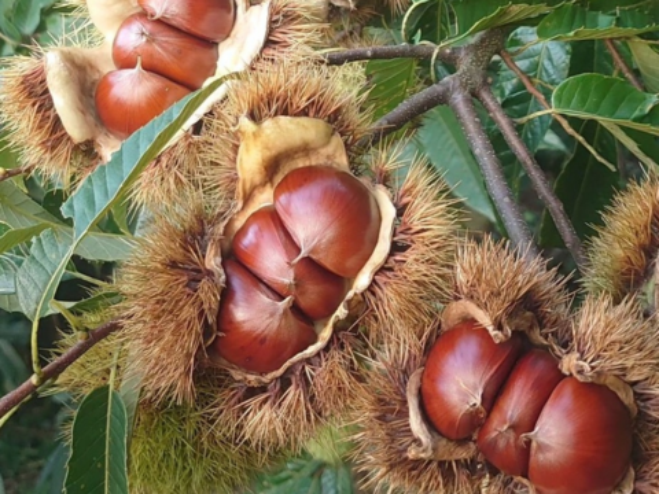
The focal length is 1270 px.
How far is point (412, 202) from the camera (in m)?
0.313
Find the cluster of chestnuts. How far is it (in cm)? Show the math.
Position in the image: (294, 265)
Edges: (234, 364), (349, 174)
Apparent size = √((349 - 234)² + (364 - 174)²) = 222 px
True size ≈ 5.4 cm
Depth = focal length · true size / apparent size = 1270 · 5.4 / 222 = 30.9 cm
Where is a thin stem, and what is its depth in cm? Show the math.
Position in the image: (533, 174)
Edges: (482, 87), (584, 264)
Apparent size = √((584 - 482)² + (264 - 87)²) = 204 px
True size ≈ 5.4 cm
Depth = focal length · true size / apparent size = 1270 · 5.4 / 204 = 33.6 cm
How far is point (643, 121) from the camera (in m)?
0.324
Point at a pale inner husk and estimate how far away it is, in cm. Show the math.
Position in the image: (260, 194)
Edges: (284, 117), (312, 356)
Apparent size = √((312 - 284)² + (356 - 117)²) = 241 px
True size ≈ 6.0 cm
Depth = focal length · true size / apparent size = 1270 · 6.0 / 241 = 31.6 cm
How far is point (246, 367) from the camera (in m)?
0.315
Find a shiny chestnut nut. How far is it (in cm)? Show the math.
Position in the image: (518, 412)
Edges: (496, 465), (544, 350)
Apparent size = √((544 - 496)² + (465 - 350)²) = 125 px
True size ≈ 2.9 cm
Depth = focal length · true size / apparent size = 1270 · 2.9 / 125 = 29.5 cm
